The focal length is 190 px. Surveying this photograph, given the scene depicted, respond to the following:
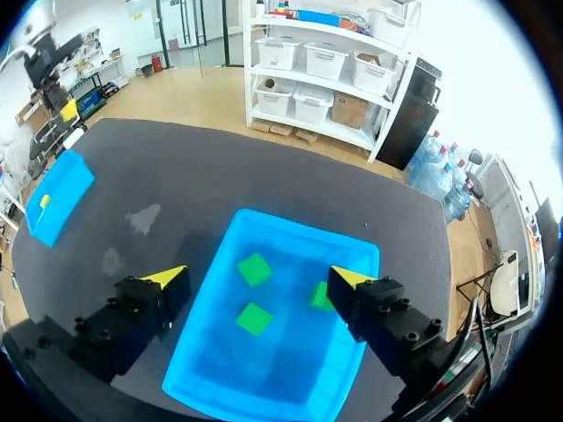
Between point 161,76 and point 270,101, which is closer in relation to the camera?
point 270,101

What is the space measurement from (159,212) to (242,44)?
3239 mm

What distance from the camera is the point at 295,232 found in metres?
0.203

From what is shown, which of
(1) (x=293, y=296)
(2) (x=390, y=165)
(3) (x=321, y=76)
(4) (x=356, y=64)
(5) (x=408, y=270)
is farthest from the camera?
(2) (x=390, y=165)

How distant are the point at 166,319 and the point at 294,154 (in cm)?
35.2

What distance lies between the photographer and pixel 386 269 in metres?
0.257

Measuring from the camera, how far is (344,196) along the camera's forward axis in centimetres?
32.4

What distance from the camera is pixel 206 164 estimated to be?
0.339 meters

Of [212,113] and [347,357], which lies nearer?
[347,357]

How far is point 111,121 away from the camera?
43.7cm

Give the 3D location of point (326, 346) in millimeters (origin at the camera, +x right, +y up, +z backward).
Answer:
(59, -168, -190)

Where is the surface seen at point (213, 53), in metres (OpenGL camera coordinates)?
(-1.097, 2.684, -2.302)

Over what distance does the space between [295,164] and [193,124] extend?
1639mm

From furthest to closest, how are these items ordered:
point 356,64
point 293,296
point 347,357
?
point 356,64
point 293,296
point 347,357

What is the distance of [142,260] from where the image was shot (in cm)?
22.9

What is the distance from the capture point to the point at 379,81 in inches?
36.30

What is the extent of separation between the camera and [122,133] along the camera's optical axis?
38.9cm

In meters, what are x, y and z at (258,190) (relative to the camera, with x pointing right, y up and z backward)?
(-0.038, 0.035, -0.317)

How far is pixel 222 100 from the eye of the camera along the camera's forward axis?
71.78 inches

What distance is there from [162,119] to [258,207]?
2054mm

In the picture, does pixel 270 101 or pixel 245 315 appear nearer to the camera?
pixel 245 315

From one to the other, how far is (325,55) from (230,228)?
1279 millimetres

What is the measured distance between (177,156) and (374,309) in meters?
0.410
